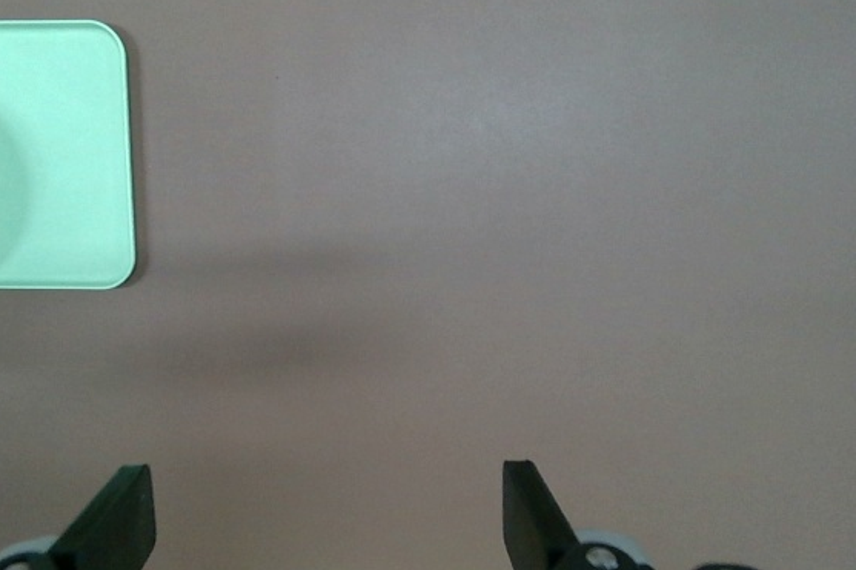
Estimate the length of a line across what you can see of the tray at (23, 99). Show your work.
True span ≈ 26.8 cm
Edge pixels: (3, 22), (3, 288)
Span in the image = 288 - 22 = 266 px
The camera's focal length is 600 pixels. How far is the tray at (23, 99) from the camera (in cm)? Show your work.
Distance from the camera = focal length * true span / span in the image = 600 * 26.8 / 266 = 60.5 cm
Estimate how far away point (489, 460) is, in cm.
62.9
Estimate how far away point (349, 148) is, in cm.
59.1
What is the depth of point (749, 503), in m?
0.625
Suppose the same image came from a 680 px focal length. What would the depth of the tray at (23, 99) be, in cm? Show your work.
Distance from the camera = focal length * true span / span in the image = 680 * 26.8 / 266 = 68.5 cm
